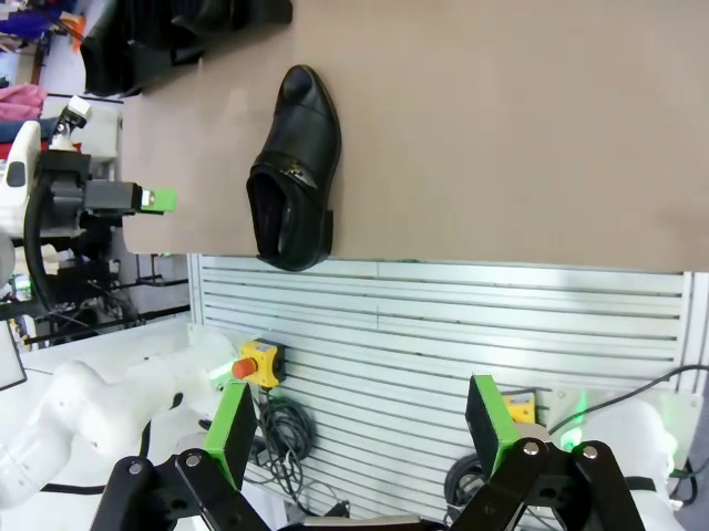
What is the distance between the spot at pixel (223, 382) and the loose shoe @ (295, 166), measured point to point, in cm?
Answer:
It's about 53.9 centimeters.
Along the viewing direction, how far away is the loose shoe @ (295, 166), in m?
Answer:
The depth is 0.457 meters.
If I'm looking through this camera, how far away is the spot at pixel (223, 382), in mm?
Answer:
Looks like 803 millimeters.
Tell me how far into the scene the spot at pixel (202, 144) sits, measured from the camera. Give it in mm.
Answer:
About 650 millimeters from the camera.
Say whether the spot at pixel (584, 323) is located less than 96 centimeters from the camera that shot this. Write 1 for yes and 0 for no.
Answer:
1
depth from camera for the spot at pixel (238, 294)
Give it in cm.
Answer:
About 84.8 centimeters.
